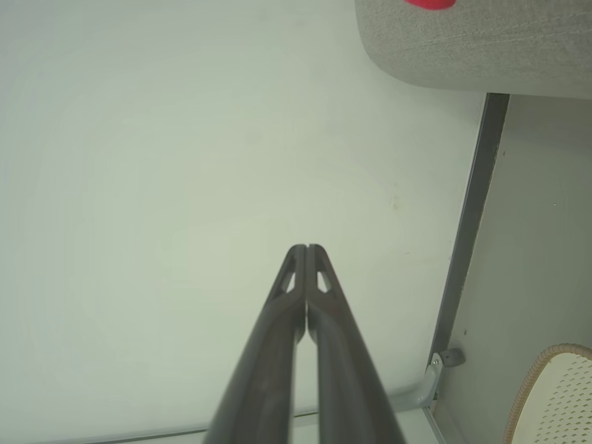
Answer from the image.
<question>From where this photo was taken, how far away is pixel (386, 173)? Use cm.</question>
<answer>59.1</answer>
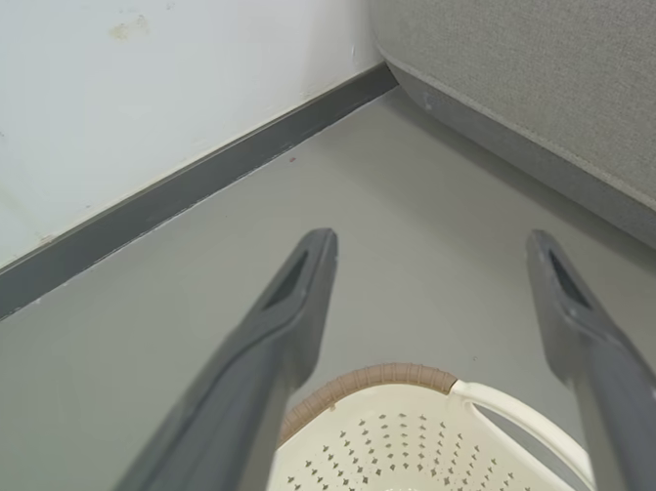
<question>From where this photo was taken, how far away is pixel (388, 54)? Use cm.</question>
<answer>53.5</answer>
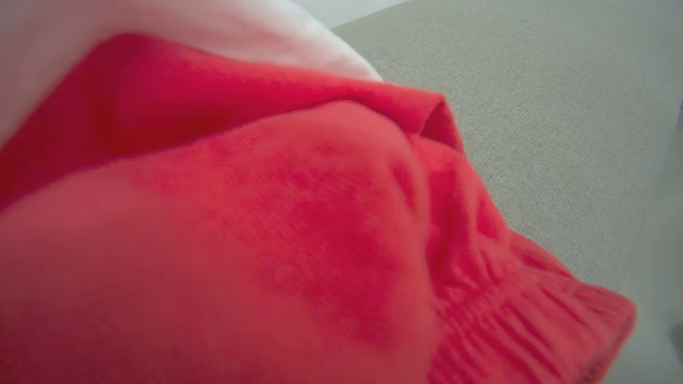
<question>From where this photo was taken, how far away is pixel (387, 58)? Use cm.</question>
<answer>25.6</answer>
